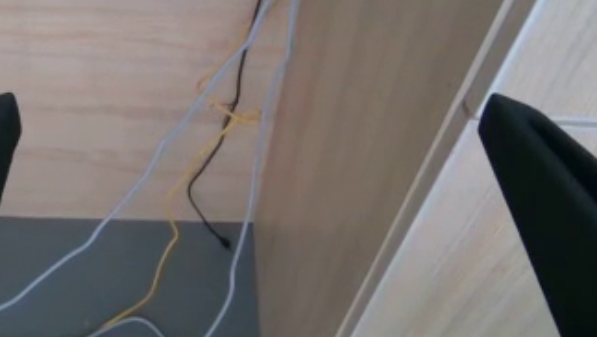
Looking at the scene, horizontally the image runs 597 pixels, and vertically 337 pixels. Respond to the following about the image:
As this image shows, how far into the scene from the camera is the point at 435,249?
50.7 centimetres

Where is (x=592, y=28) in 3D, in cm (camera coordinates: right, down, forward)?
(15.2, -7.4, 34.5)

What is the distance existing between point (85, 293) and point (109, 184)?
21.3 cm

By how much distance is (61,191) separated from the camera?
1181 millimetres

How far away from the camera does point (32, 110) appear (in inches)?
39.97

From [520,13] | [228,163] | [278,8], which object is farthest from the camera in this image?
[228,163]

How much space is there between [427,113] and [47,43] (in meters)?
0.68

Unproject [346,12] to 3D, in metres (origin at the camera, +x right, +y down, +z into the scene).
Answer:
(0.050, -0.166, 0.661)

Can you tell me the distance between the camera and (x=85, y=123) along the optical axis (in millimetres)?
1049

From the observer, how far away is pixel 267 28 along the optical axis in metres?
0.93

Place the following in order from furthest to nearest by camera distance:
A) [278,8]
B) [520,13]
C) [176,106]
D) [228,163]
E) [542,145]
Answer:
[228,163], [176,106], [278,8], [520,13], [542,145]

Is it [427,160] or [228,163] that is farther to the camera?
[228,163]

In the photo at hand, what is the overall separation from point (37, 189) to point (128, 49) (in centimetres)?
41.0

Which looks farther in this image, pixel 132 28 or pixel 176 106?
pixel 176 106

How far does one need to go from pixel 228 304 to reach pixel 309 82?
0.55 m

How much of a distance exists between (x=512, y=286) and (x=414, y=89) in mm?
205

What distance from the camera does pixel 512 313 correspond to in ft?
2.00

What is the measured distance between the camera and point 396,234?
1.683ft

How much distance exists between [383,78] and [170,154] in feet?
2.15

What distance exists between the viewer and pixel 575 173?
0.12 m

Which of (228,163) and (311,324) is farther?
(228,163)

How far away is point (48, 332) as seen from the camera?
3.611 ft

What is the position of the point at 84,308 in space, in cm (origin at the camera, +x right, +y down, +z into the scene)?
(-40.5, 26.5, 114.1)
